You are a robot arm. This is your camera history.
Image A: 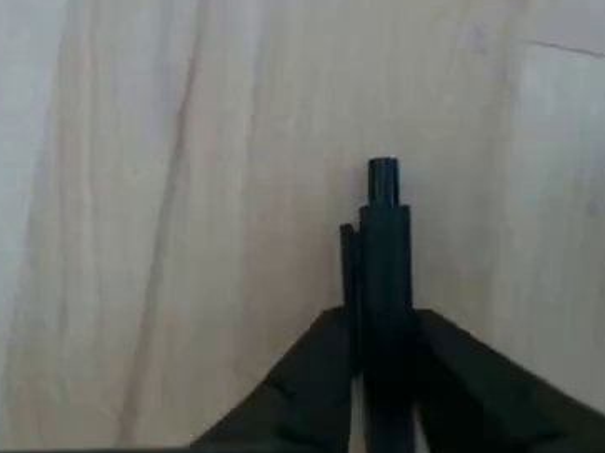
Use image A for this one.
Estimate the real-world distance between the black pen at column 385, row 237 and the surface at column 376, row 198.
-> 0.6 centimeters.
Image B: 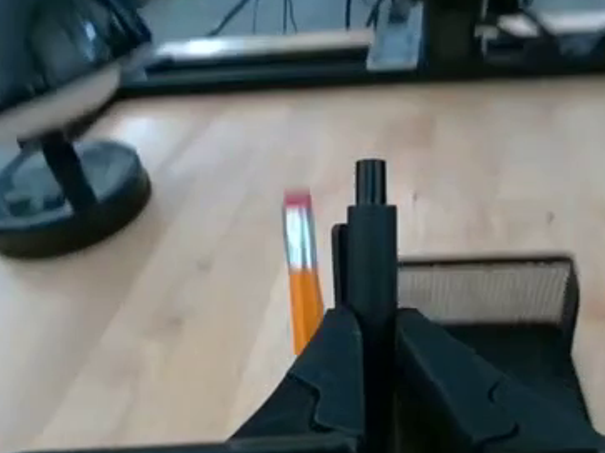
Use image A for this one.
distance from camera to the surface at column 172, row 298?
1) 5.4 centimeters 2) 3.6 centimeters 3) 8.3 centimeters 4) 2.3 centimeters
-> 3
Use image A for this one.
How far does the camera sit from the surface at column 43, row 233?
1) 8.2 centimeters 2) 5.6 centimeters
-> 1
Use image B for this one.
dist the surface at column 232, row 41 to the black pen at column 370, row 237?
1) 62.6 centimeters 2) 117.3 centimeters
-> 1
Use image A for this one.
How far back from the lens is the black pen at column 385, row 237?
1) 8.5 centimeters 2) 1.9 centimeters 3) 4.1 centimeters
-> 1
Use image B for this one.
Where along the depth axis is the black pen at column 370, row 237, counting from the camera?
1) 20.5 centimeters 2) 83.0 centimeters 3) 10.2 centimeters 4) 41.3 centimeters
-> 3
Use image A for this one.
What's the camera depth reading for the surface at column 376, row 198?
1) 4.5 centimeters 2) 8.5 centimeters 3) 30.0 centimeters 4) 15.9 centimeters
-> 2
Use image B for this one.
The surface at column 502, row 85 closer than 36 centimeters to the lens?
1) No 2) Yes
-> 1
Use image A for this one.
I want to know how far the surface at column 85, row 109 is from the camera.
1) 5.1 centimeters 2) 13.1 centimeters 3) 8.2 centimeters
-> 3
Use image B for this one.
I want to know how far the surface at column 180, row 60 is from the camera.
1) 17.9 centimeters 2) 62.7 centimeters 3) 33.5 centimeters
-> 2
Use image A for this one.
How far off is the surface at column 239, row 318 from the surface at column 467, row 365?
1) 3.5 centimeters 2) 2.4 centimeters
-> 1
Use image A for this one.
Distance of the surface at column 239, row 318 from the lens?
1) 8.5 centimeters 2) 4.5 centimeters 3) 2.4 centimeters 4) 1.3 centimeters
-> 1
